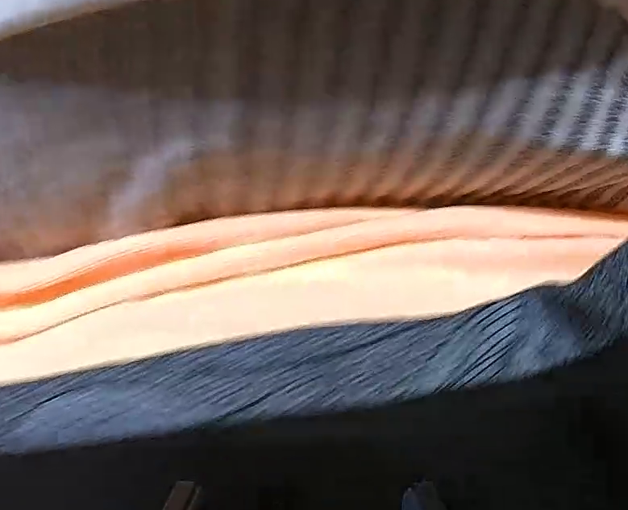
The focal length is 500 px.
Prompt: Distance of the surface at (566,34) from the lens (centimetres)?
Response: It's about 15.4 centimetres away.

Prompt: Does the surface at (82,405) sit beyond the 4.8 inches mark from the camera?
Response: Yes.

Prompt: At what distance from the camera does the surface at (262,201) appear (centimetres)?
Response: Close to 21.5 centimetres.

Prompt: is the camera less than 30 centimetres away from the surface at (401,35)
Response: Yes.

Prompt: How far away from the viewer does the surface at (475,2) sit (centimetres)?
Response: 14.4 centimetres, roughly.

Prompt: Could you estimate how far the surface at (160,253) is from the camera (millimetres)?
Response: The camera is 222 millimetres from the surface at (160,253).

